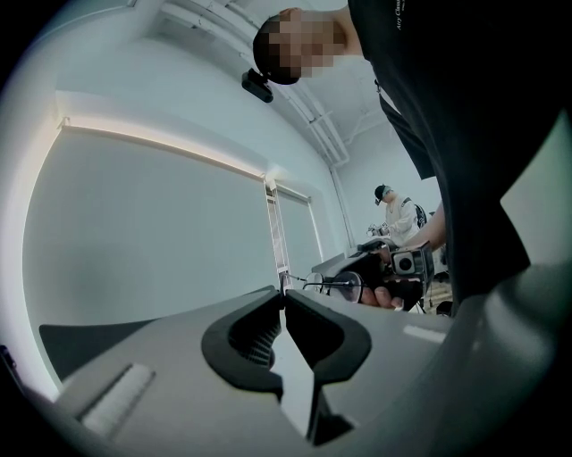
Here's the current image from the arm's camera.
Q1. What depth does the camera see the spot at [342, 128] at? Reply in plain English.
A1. The picture puts the spot at [342, 128] at a depth of 2.08 m.

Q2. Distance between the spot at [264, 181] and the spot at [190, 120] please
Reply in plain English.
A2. Measured in 3D, the distance from the spot at [264, 181] to the spot at [190, 120] is 0.65 m.

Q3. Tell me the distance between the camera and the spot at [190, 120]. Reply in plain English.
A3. The distance between the lens and the spot at [190, 120] is 0.45 m.

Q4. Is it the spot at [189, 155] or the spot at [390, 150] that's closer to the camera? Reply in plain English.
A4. Of the spot at [189, 155] and the spot at [390, 150], nearest the camera position is the spot at [189, 155].

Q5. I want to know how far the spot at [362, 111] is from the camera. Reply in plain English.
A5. Along the camera's viewing axis, the spot at [362, 111] is 1.74 m out.

